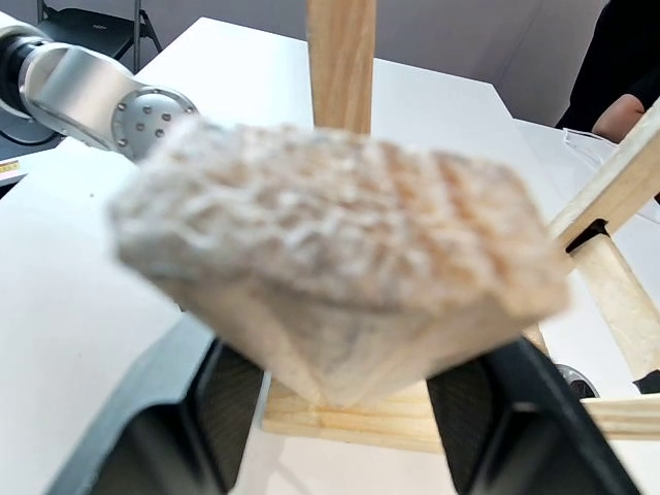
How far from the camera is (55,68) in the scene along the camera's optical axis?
0.21 m

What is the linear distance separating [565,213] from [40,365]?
348 millimetres

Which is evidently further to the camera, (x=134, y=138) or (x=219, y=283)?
(x=134, y=138)

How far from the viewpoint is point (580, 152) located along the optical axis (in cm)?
57.9

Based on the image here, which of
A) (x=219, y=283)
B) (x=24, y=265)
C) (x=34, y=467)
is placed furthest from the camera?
(x=24, y=265)

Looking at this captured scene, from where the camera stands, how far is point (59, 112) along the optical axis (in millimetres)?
210

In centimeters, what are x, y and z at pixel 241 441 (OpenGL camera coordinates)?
(-2.2, -4.3, -7.6)

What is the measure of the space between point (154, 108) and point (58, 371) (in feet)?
0.65

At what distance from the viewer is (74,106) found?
0.689ft

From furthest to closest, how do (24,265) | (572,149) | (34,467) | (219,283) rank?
(572,149) > (24,265) > (34,467) > (219,283)

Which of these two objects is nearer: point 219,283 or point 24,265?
point 219,283

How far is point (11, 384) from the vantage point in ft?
0.69

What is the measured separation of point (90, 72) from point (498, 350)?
0.28m

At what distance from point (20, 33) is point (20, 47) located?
0.02 m

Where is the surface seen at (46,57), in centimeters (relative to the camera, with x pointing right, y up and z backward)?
(-19.5, 14.0, -20.8)

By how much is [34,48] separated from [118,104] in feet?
0.25

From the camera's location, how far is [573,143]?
23.56 inches

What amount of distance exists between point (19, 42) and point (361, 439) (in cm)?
37.8

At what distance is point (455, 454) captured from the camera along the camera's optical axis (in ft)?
0.24

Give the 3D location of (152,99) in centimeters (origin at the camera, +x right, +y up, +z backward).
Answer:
(-12.6, 11.4, -21.7)

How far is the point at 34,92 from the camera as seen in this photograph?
0.21m

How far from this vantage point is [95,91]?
21.1 cm

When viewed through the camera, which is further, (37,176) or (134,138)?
(37,176)
